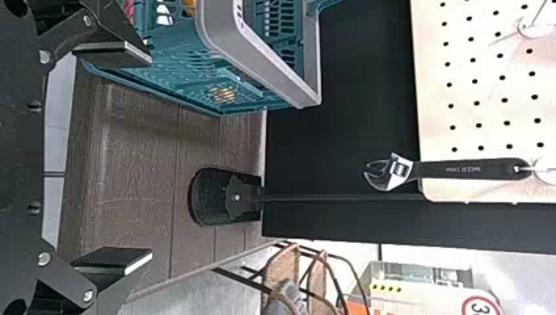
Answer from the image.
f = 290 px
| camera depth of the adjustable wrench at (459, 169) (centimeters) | 28.6 |
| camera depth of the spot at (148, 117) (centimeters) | 32.2 |
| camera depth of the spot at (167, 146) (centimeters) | 34.5 |
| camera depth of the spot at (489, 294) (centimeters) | 350.3 |
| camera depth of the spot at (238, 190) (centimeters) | 46.8 |
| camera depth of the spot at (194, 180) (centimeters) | 38.1 |
